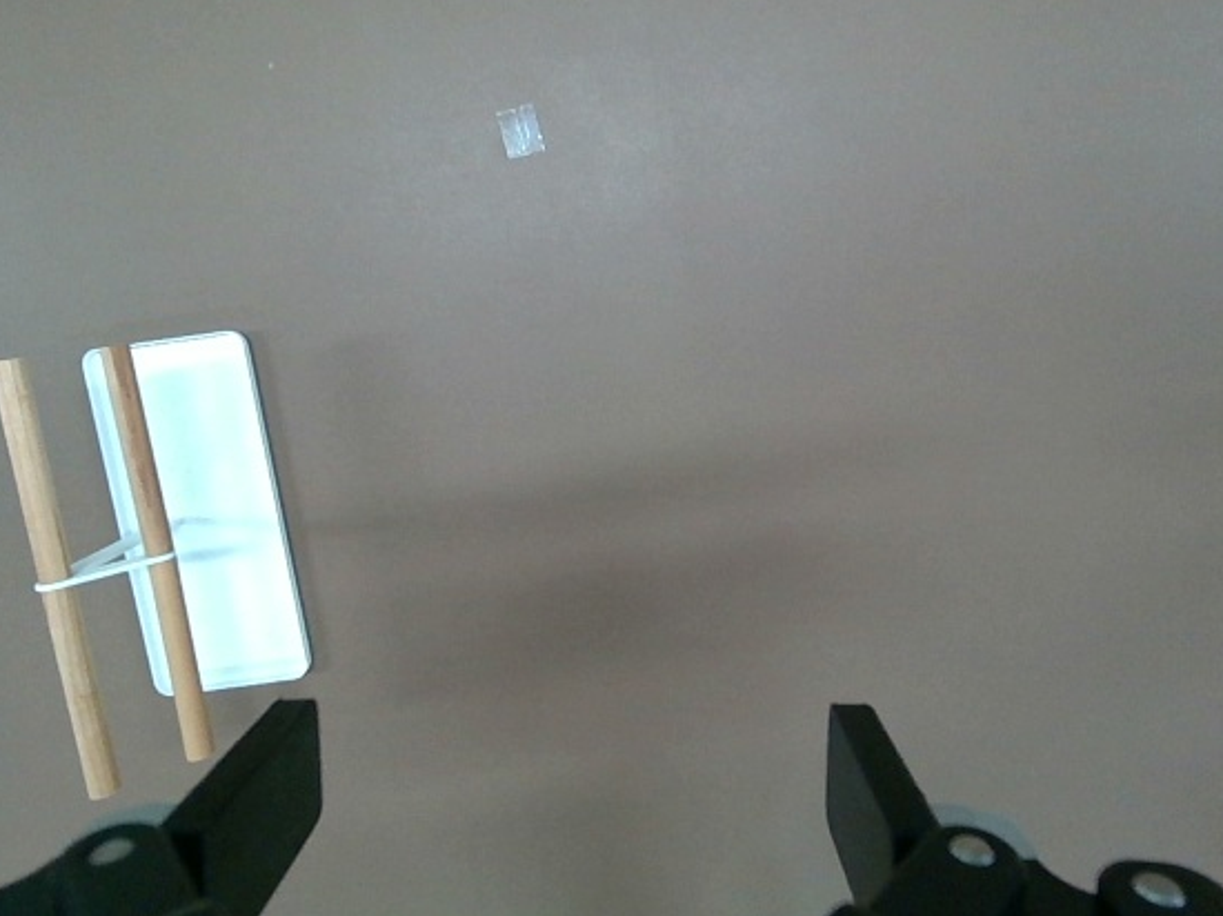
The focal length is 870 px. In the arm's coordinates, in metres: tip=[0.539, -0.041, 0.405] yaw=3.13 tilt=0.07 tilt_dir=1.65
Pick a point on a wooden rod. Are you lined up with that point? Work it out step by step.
Wooden rod: pixel (10, 374)
Going straight down, the gripper lands at: (612, 391)
Error right in the picture ≈ -0.302 m
Error up in the picture ≈ 0.034 m
Picture right, in the arm's axes = (cos(yaw), sin(yaw)) = (cos(3.13), sin(3.13)) = (-1.000, 0.012)
Picture up, in the arm's axes = (-sin(yaw), cos(yaw)) = (-0.012, -1.000)
Move = error right · picture right + error up · picture up = -0.302 · (-1.000, 0.012) + 0.034 · (-0.012, -1.000) = (0.302, -0.038) m
New position = tip + move = (0.539, -0.041) + (0.302, -0.038) = (0.841, -0.079) m
Length of the move = √(0.302² + (-0.038)²) = 0.304 m
Lined up (within 0.02 m)? 0.304 ≥ 0.02, so no
